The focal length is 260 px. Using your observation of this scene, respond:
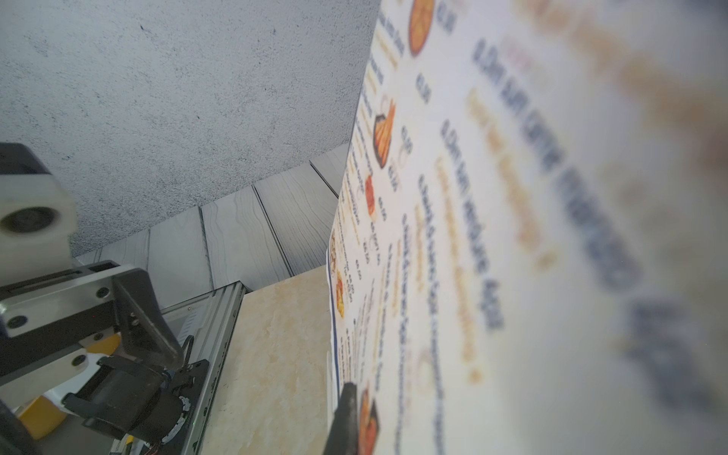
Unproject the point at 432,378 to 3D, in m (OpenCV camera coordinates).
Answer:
(0.017, 0.029, 0.059)

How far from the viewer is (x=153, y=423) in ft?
1.244

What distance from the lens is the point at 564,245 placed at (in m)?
0.039

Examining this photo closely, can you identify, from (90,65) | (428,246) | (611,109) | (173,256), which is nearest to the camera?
(611,109)

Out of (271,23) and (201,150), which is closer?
(271,23)

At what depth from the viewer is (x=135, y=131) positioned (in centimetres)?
44.3

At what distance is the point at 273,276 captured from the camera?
65.8 cm

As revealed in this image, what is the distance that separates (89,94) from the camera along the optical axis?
405 mm

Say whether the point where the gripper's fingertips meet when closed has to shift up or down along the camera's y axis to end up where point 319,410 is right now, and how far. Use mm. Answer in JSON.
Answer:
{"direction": "down", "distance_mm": 177}

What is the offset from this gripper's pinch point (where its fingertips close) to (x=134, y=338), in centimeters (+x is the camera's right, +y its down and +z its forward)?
(-17.2, 1.7, 9.9)

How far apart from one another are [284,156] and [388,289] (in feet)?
1.589

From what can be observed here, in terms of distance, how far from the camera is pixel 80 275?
175 mm

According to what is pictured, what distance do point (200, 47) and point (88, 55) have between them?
0.520 ft

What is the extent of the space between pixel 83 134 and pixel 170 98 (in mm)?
162

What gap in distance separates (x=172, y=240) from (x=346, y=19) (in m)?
0.537

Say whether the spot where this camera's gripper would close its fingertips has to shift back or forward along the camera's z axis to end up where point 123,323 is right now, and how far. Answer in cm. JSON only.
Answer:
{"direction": "forward", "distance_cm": 9.9}

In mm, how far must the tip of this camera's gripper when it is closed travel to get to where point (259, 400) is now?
404

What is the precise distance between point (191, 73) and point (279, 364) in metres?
0.474

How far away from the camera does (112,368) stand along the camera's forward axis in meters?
0.337

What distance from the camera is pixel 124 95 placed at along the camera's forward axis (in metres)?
0.412

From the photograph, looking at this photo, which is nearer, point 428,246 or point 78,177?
point 428,246

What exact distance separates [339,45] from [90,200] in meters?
0.545

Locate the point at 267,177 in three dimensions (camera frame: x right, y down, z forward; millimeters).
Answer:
(-190, -123, 525)

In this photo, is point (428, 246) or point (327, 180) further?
point (327, 180)

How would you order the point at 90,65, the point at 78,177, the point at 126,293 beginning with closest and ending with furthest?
the point at 126,293, the point at 90,65, the point at 78,177

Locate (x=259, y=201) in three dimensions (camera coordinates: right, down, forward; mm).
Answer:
(-216, -79, 547)

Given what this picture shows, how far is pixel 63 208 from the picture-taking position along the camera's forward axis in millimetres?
137
